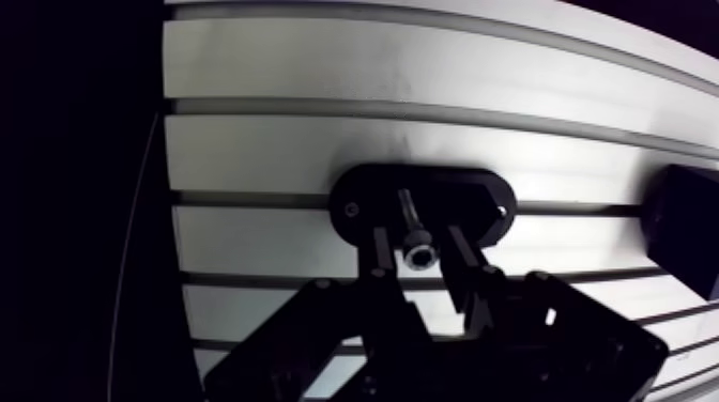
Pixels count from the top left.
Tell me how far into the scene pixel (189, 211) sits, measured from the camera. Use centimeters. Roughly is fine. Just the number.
22

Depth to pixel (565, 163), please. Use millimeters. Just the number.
221

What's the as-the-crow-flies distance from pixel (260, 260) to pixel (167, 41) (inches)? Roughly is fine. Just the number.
5

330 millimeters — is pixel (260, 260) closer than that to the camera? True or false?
true

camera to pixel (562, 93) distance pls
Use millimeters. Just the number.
206

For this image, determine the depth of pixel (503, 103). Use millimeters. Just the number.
206

